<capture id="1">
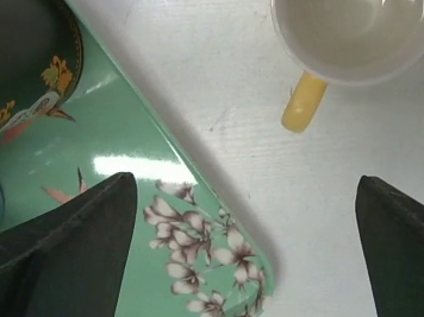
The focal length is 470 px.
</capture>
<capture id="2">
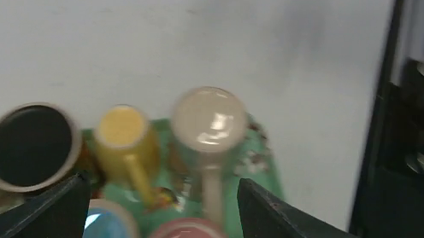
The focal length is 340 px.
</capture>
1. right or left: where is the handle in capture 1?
right
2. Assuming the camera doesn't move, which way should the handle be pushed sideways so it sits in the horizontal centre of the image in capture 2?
right
